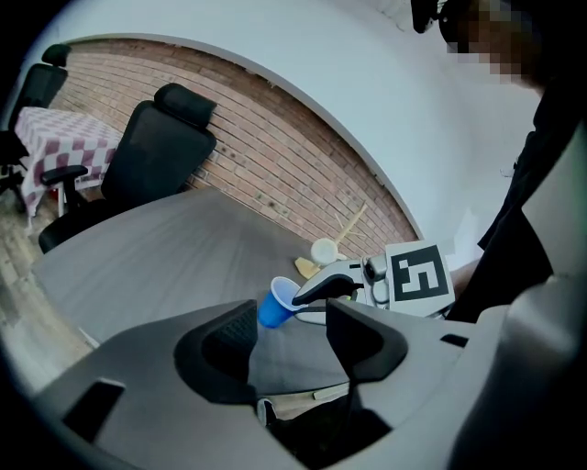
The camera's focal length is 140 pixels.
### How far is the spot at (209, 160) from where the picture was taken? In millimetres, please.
665 millimetres

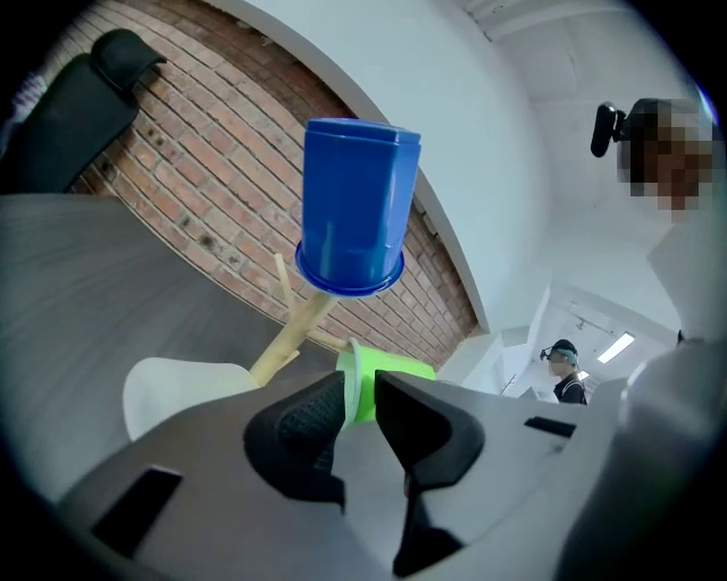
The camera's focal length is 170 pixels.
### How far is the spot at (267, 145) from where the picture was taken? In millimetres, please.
379 millimetres

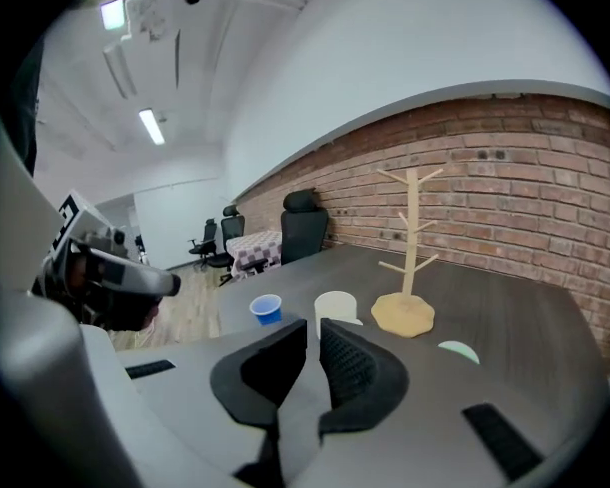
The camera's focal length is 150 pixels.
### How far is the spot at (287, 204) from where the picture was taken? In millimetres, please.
1222 millimetres

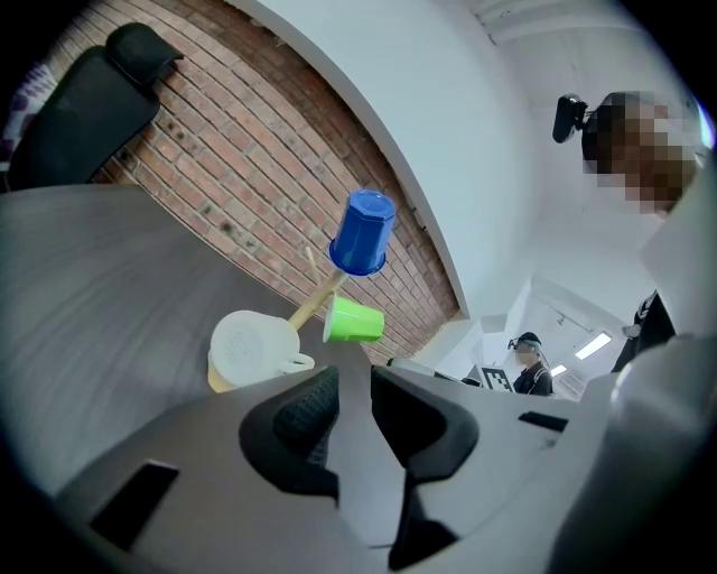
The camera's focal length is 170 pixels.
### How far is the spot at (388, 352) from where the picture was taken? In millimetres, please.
1158 millimetres

